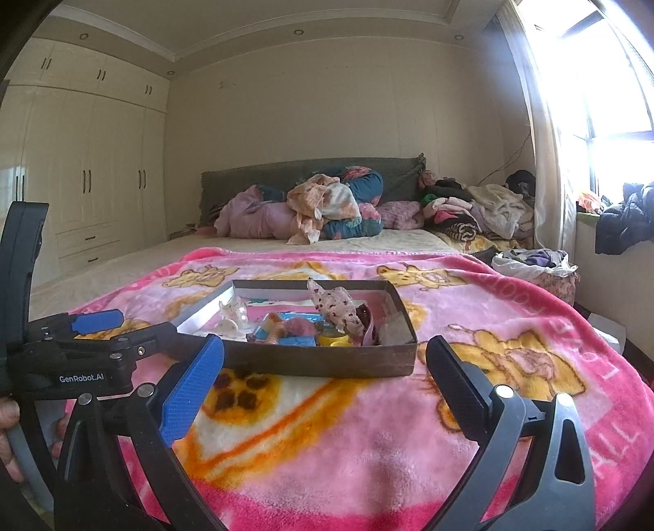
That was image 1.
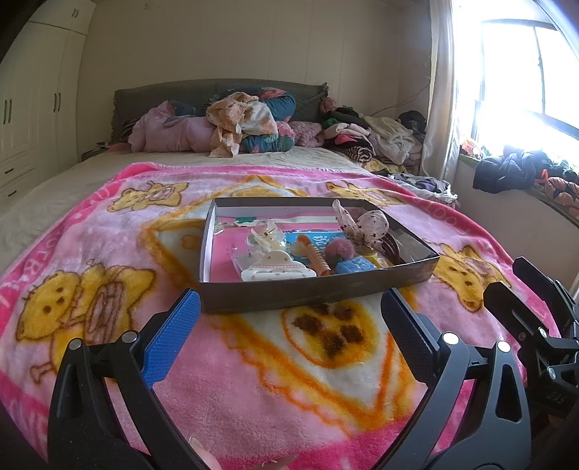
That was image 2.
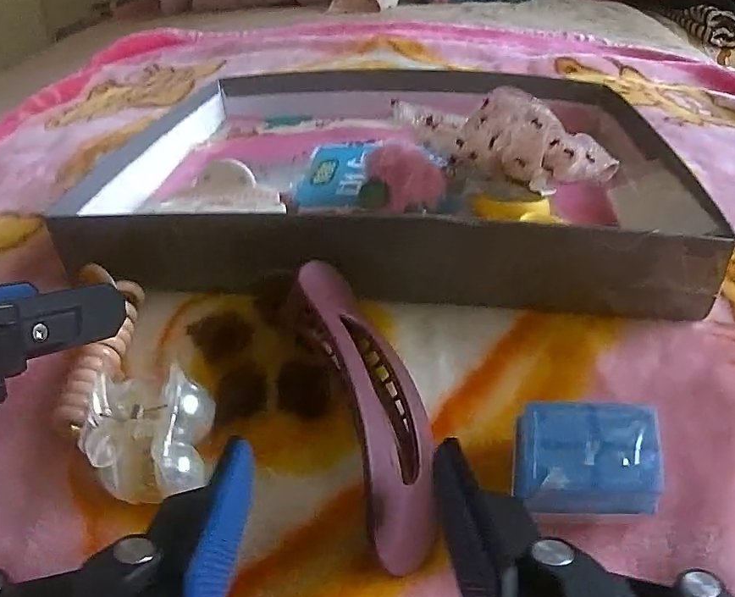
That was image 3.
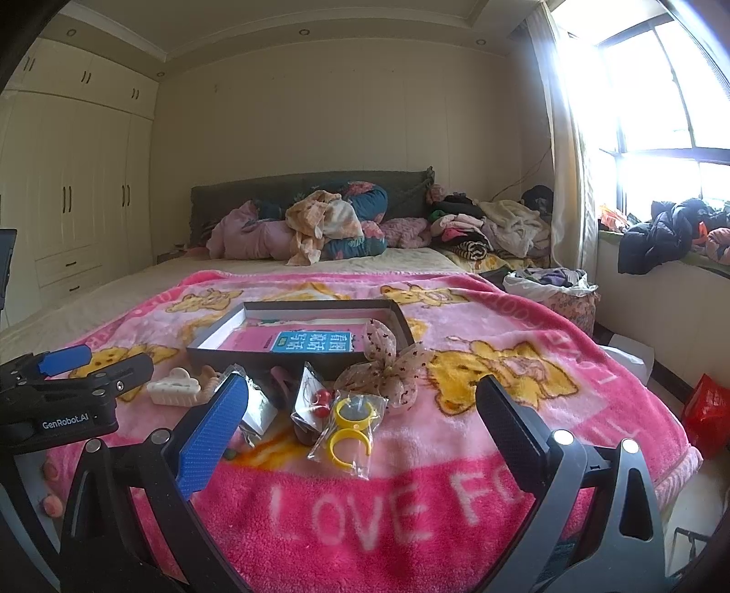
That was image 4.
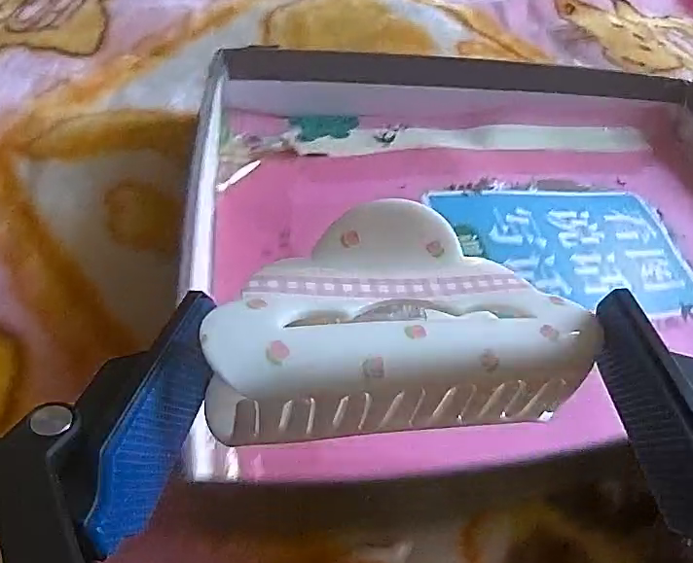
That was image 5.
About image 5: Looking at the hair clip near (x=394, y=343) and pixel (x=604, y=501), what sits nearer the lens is the hair clip near (x=394, y=343).
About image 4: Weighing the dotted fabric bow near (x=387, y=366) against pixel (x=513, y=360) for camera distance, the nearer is the dotted fabric bow near (x=387, y=366).
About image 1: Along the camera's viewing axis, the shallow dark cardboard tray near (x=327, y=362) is 23.8 centimetres out.
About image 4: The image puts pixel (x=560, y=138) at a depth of 130.3 centimetres.
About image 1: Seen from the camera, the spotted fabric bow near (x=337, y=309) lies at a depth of 28.8 centimetres.
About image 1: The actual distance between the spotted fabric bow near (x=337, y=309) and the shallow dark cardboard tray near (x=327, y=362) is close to 6.9 centimetres.
